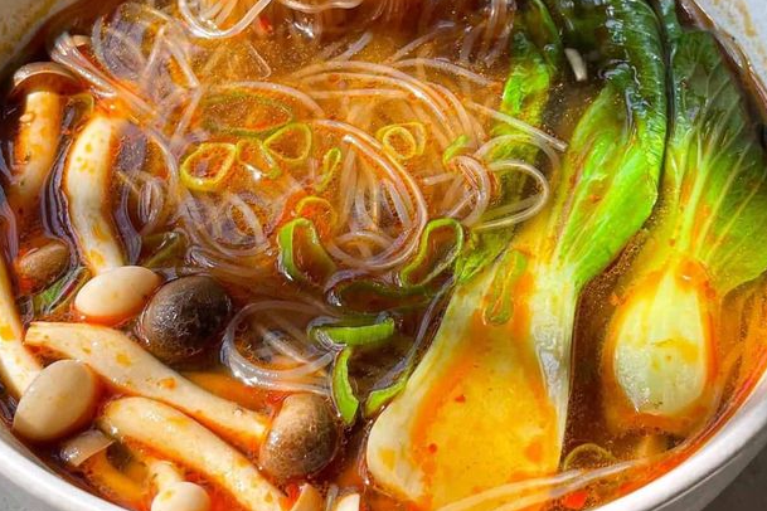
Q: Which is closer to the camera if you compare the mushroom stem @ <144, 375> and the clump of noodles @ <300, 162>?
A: The closer one is the mushroom stem.
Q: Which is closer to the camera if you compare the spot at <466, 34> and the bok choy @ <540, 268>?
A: The closer one is the bok choy @ <540, 268>.
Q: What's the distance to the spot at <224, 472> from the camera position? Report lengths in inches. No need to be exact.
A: 11 inches from the camera.
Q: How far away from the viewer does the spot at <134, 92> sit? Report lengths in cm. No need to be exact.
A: 36 centimeters from the camera.
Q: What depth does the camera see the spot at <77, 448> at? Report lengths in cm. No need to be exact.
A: That's 29 centimeters.
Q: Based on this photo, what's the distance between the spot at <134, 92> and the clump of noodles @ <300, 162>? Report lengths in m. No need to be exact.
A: Approximately 0.04 meters.
